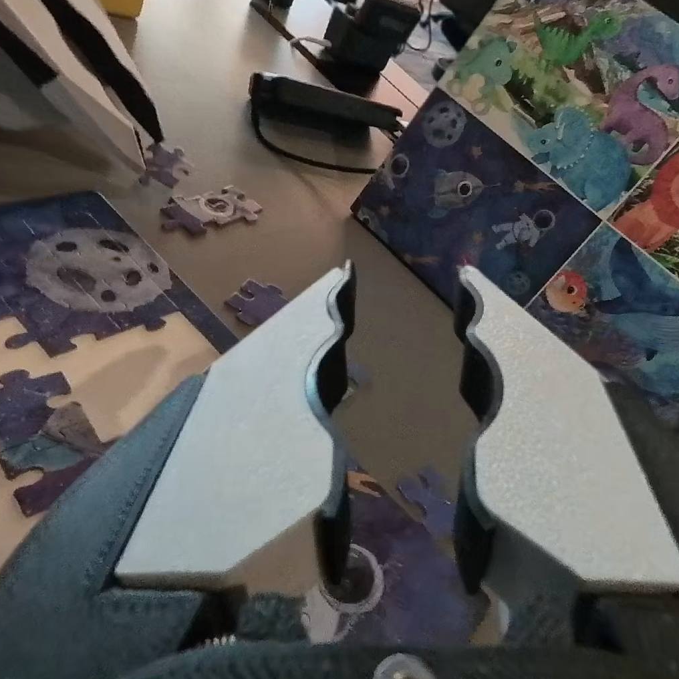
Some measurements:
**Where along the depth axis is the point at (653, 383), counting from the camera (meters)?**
0.313 m

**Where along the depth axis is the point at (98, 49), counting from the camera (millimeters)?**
311 mm

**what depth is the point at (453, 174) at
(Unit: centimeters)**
36.4 cm

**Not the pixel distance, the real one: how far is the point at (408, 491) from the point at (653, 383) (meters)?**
0.175 m

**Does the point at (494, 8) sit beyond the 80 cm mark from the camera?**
No

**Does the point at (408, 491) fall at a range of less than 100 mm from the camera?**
No

